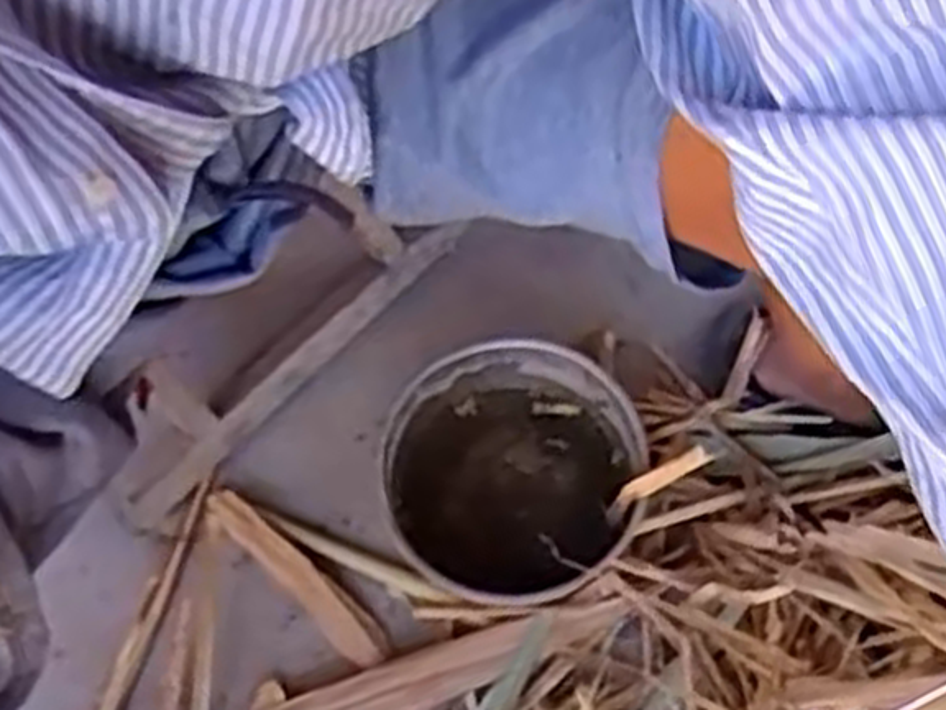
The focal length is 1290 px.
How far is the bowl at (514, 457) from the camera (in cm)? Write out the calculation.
Opposite edges: (379, 465), (648, 465)
Physical size ~ 16.8 cm
Size in pixels = 648 - 379 = 269 px
Distance from the camera = focal length * physical size / size in pixels = 1290 * 16.8 / 269 = 80.6 cm
